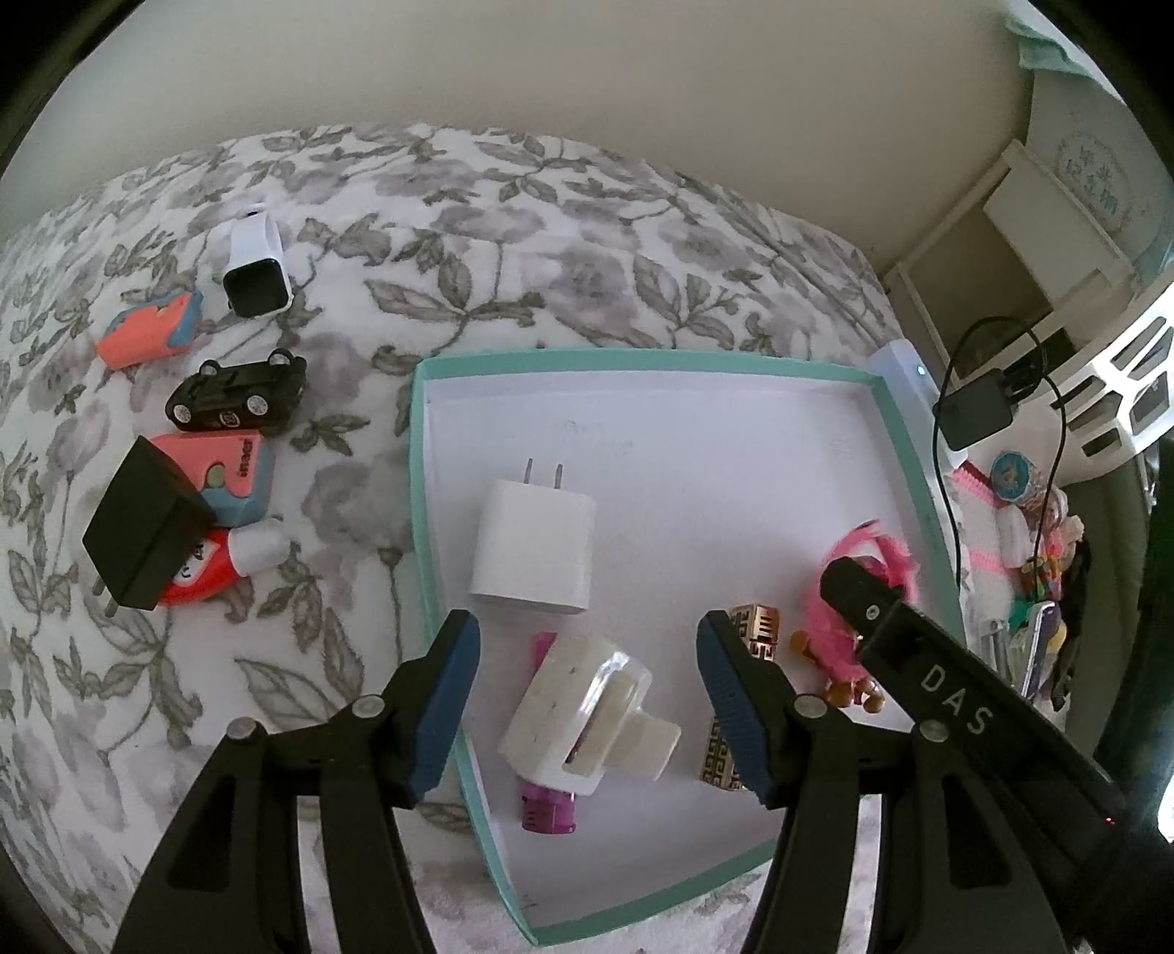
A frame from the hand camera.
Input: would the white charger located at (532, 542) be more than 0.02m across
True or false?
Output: true
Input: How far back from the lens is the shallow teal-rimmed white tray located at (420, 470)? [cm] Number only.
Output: 15.0
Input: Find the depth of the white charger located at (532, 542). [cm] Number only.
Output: 15.2
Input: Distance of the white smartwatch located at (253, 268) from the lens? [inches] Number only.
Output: 5.7
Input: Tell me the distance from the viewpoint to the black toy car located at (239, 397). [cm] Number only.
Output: 13.9
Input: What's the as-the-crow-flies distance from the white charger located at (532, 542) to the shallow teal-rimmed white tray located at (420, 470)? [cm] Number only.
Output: 4.7
